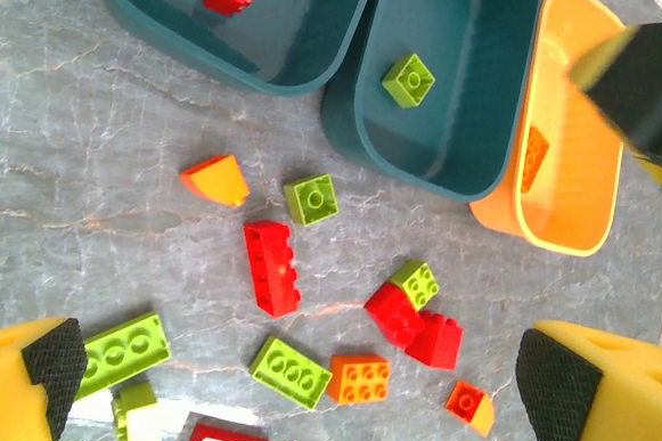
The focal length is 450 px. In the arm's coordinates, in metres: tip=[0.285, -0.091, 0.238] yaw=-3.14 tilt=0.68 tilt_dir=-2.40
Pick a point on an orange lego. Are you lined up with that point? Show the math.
Orange lego: pixel (360, 381)
Spot straight below the gripper: (123, 226)
Offset right in the image: about 0.176 m
Offset up in the image: about -0.136 m
Image right, in the arm's axes = (cos(yaw), sin(yaw)) = (cos(-3.14), sin(-3.14)) = (-1.000, -0.002)
Image up, in the arm's axes = (-sin(yaw), cos(yaw)) = (0.002, -1.000)
Move = offset right * image right + offset up * image up = 0.176 * (-1.000, -0.002) + (-0.136) * (0.002, -1.000) = (-0.176, 0.136) m
New position = tip + move = (0.285, -0.091) + (-0.176, 0.136) = (0.109, 0.045) m
Distance to move = sqrt((-0.176)^2 + 0.136^2) = 0.222 m
Lined up (within 0.02 m)? 0.222 >= 0.02, so no
